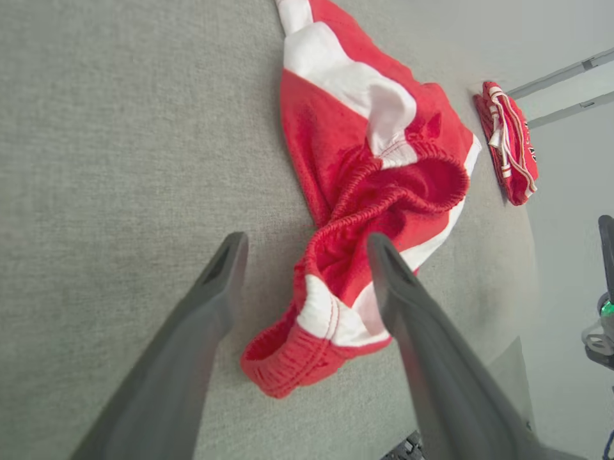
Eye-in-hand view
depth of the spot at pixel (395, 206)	0.18 metres
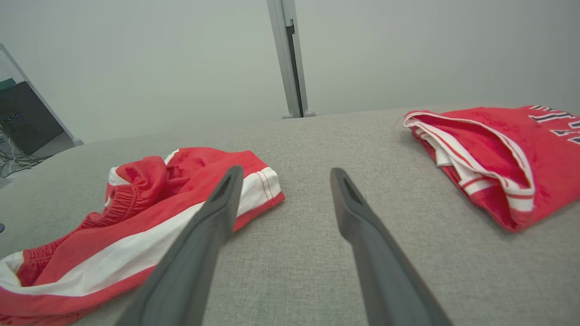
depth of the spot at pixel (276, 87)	0.68 metres
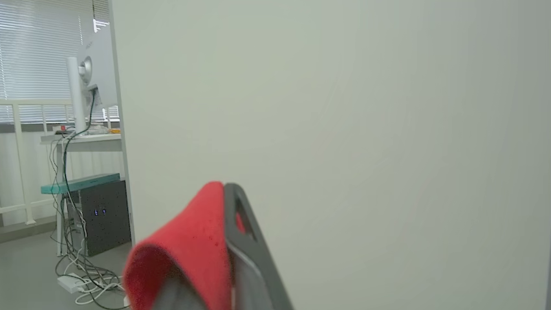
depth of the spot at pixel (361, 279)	0.57 metres
